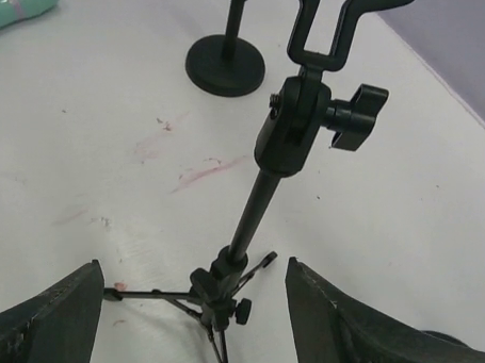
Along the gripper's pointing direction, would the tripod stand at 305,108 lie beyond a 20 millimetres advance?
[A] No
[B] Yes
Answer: [B] Yes
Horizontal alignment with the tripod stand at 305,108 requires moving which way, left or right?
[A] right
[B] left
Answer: [A] right
